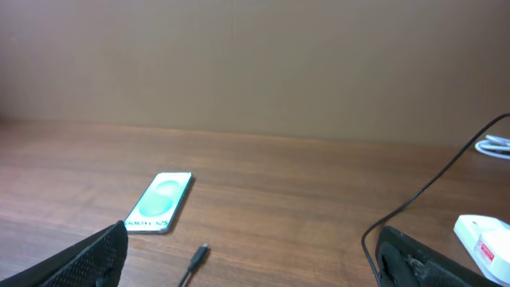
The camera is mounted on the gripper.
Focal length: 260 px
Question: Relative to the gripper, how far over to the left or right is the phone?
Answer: Approximately 14.9 cm left.

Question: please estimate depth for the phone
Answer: I'd say 36.9 cm.

